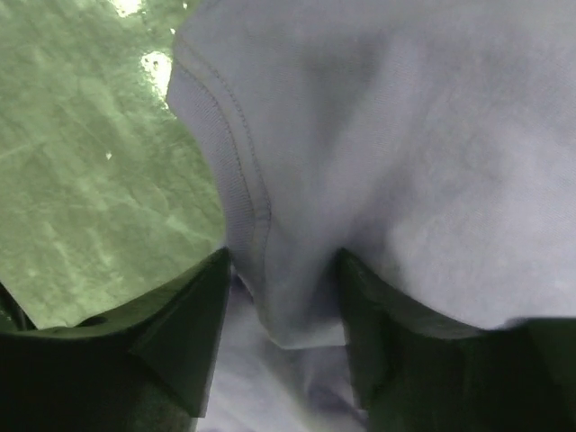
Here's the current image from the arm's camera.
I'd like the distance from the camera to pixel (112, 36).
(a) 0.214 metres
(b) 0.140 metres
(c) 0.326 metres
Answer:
b
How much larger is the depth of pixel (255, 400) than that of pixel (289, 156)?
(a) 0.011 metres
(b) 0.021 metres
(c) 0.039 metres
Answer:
c
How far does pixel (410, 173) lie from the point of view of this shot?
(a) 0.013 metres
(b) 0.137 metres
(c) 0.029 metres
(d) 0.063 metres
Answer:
b
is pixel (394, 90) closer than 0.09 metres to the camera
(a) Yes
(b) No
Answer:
b
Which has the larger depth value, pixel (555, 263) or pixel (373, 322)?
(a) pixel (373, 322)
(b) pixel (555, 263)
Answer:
b
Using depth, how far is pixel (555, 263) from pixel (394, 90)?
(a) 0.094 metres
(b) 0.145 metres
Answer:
a
